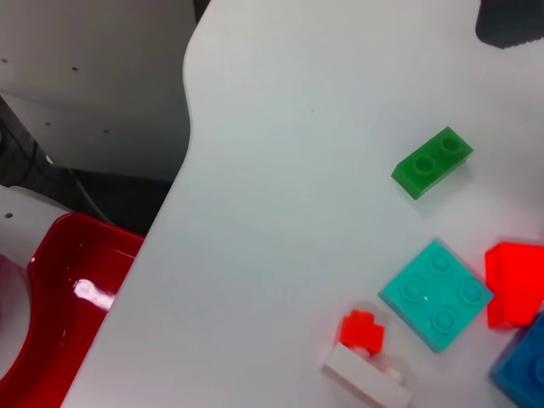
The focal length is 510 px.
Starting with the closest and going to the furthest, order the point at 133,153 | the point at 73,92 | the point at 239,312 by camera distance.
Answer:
the point at 239,312, the point at 73,92, the point at 133,153

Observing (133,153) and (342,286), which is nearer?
(342,286)

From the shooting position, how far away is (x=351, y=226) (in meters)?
0.219

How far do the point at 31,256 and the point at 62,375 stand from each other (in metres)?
0.163

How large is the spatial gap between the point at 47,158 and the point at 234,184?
3.026 feet

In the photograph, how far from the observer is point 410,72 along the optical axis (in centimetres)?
24.9

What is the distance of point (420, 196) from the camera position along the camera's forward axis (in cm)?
22.4

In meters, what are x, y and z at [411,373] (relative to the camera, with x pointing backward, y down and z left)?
(-0.198, 0.063, -0.051)

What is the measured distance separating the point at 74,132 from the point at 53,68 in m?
0.190

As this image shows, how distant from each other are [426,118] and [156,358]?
6.19 inches

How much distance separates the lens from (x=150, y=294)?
0.206 meters

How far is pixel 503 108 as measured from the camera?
0.242m

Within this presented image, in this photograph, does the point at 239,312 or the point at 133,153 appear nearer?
the point at 239,312

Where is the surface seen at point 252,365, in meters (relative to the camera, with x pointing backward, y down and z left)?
(-0.197, 0.061, 0.009)

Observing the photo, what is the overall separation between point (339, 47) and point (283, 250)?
0.354 ft

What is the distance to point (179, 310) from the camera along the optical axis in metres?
0.204

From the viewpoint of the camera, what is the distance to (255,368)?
0.646 feet

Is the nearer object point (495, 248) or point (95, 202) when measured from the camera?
point (495, 248)

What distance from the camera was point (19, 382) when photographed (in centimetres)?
59.6

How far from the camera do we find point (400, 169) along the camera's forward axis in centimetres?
21.8

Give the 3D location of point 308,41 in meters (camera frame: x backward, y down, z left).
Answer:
(-0.254, -0.082, -0.016)

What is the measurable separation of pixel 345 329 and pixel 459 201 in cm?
7.9

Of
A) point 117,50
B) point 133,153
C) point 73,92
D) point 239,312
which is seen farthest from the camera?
point 133,153
